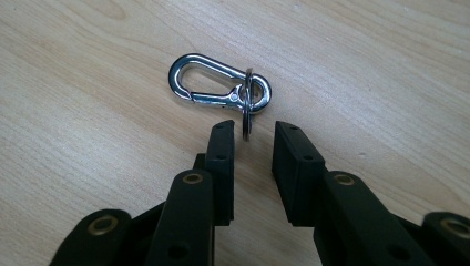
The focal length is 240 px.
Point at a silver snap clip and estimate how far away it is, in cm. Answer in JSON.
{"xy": [211, 99], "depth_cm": 11.1}
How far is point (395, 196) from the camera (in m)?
0.110
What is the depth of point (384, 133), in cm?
11.3
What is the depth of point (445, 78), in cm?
11.6
